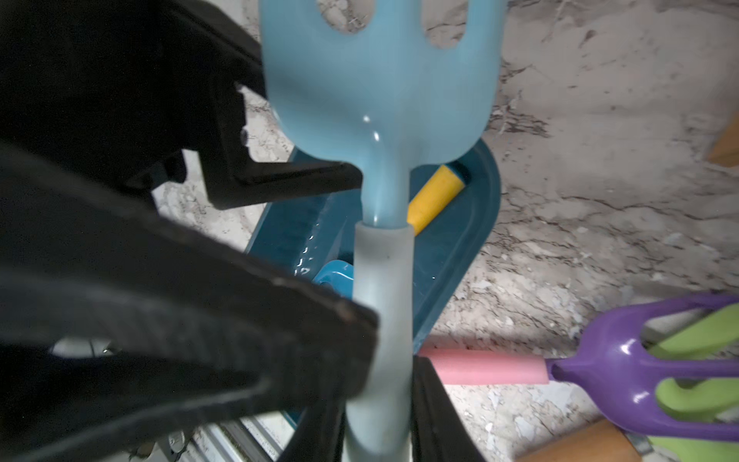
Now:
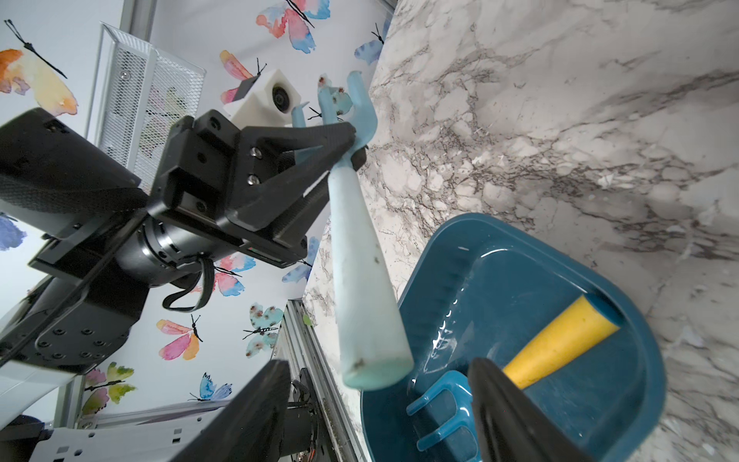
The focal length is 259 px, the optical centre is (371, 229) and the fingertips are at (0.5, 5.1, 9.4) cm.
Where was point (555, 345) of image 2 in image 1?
[422, 208]
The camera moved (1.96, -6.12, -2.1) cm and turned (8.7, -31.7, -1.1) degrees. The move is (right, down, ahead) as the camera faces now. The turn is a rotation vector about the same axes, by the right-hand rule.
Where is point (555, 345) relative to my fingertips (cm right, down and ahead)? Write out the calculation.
Match in image 1: (422, 208)
Lens distortion: small, but non-square pixels can throw off triangulation
Depth ≈ 18.2 cm
Right of the camera ≈ 13.0 cm
Down from the camera ≈ 7.7 cm
From the fingertips = (right, down, depth) − fingertips = (13.0, 7.7, 18.2) − (0.5, 5.1, 9.4) = (12.5, 2.6, 8.8) cm
Between the fingers? no
